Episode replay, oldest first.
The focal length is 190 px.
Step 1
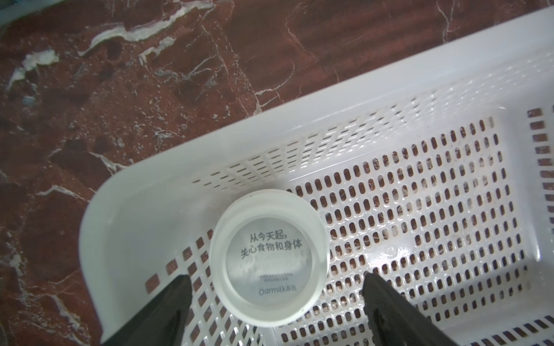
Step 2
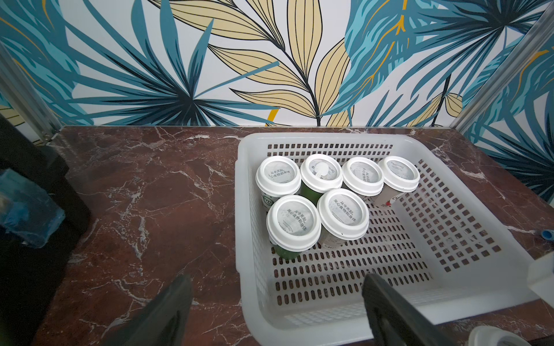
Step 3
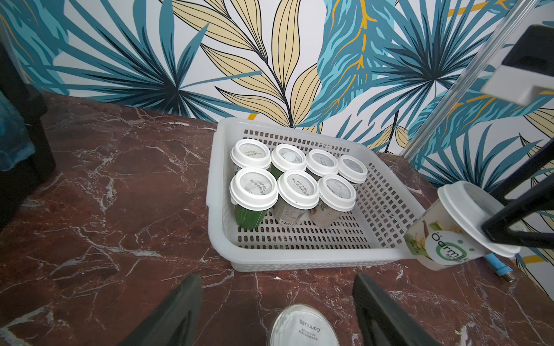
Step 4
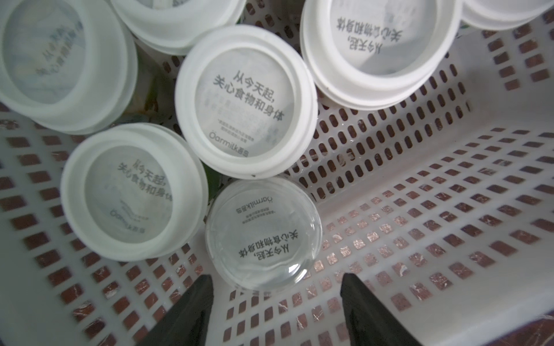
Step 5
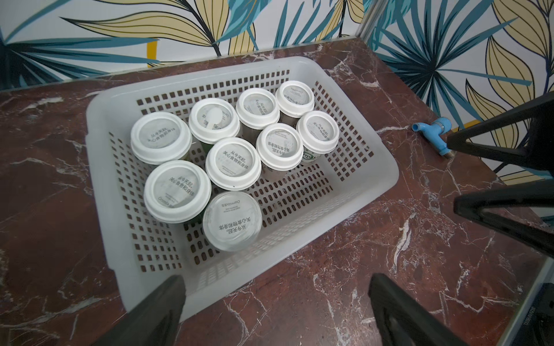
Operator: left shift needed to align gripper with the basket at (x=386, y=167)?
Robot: No
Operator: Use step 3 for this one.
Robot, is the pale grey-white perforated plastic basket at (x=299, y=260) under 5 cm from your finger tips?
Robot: No
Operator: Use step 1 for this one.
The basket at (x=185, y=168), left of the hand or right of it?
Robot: left
